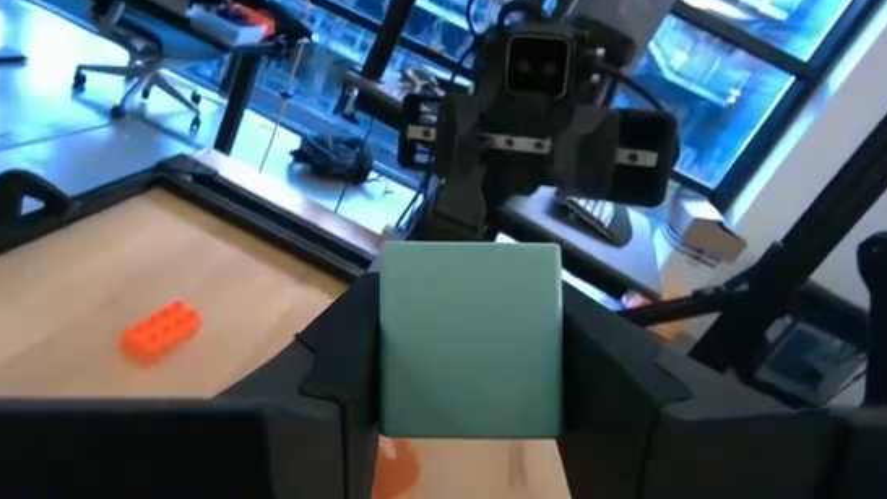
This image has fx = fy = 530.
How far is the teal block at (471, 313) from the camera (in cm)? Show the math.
Actual size ≈ 3.1 cm
Edges: (471, 242), (471, 438)
Size in pixels = 438 - 242 = 196 px
Depth = focal length × actual size / size in pixels = 530 × 3.1 / 196 = 8.4 cm
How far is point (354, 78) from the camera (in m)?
1.122
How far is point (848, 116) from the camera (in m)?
2.595
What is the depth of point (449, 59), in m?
3.209
